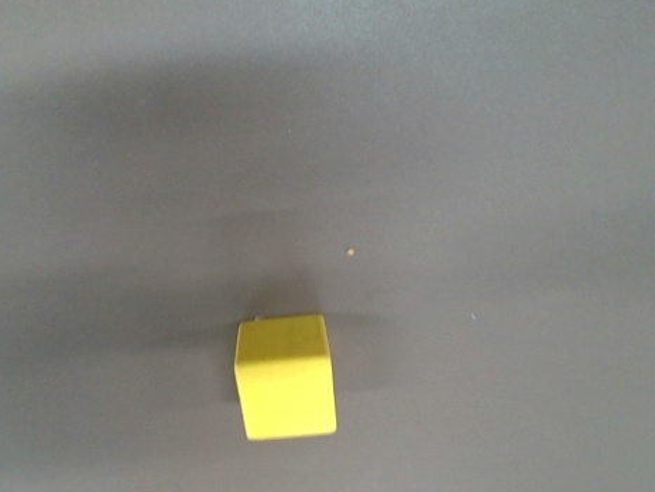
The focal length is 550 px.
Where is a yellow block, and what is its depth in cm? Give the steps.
Pixel: (283, 359)
Opposite edges: (278, 319), (290, 437)
Apparent span = √((290 − 278)² + (437 − 319)²) = 119 px
True span ≈ 6.5 cm
Depth = focal length × true span / apparent span = 550 × 6.5 / 119 = 30.0 cm
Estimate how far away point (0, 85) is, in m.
0.26
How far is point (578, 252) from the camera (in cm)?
28.8
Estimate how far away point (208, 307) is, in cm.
31.5
